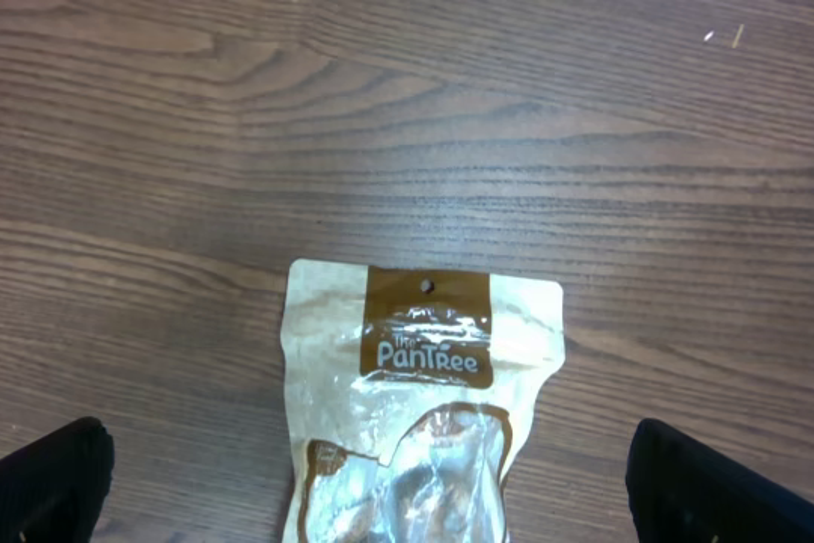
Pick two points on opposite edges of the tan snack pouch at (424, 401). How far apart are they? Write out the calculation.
True size: about 14.0 cm
Endpoints: (285, 401), (534, 401)
Size in the image = 534 - 285 = 249 px
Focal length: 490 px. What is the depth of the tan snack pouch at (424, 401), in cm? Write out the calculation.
Distance from the camera = focal length * true size / size in the image = 490 * 14.0 / 249 = 27.6 cm
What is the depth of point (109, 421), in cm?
28.0
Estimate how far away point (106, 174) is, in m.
0.271
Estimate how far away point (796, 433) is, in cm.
28.9
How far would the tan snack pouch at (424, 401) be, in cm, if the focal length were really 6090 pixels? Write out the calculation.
Distance from the camera = focal length * true size / size in the image = 6090 * 14.0 / 249 = 342.4 cm
